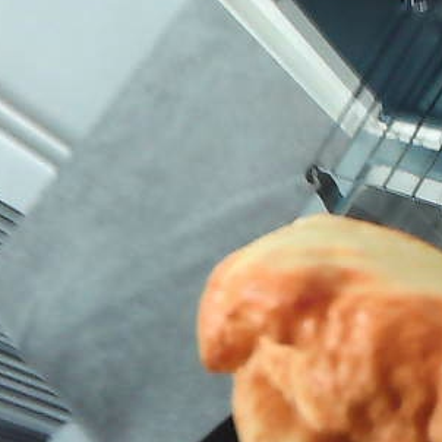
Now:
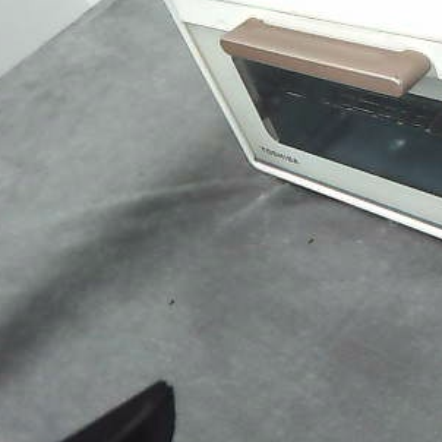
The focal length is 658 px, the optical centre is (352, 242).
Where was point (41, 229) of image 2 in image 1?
[167, 245]
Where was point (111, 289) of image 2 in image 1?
hidden
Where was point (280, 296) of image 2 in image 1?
hidden
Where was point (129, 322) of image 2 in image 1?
hidden
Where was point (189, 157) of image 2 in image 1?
[299, 141]
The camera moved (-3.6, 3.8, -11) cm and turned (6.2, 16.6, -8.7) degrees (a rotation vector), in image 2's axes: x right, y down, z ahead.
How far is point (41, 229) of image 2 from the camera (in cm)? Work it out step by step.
In image 1: (167, 245)
Lens distortion: small
Without the rotation = (167, 245) rotated by (-6.2, -16.6, 8.7) degrees = (-69, 274)
Parallax in x = -69 - 41 = -110 px
Pixels from centre = -69 - 352 = -421 px
Depth = (focal length * move right - pixels from centre * move ahead) / parallax = (658 * (-3.6) - (-421) * (-11)) / (-110) = (-2368.8 - 4631) / (-110) = -6999.8 / (-110) = 63.6 cm
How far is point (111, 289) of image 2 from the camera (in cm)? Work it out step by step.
In image 1: hidden, so can't triangulate
Depth by eye ~ 55.7 cm
